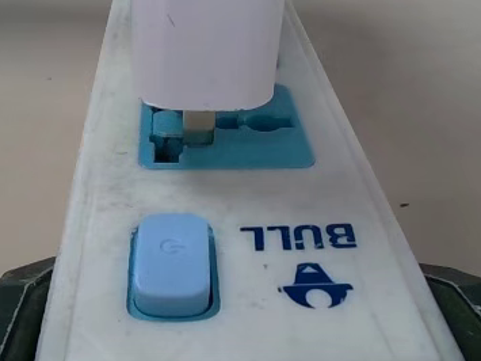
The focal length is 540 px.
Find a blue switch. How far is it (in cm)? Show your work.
Location: (172, 243)
Opposite edges: (132, 265), (209, 265)
Size in the image = 209 − 132 = 77 px
Real size ≈ 1.0 cm
Distance from the camera = focal length × real size / size in the image = 540 × 1.0 / 77 = 7.0 cm
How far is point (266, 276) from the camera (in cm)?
7.4
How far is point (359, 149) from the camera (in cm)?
10.1
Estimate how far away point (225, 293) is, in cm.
7.2
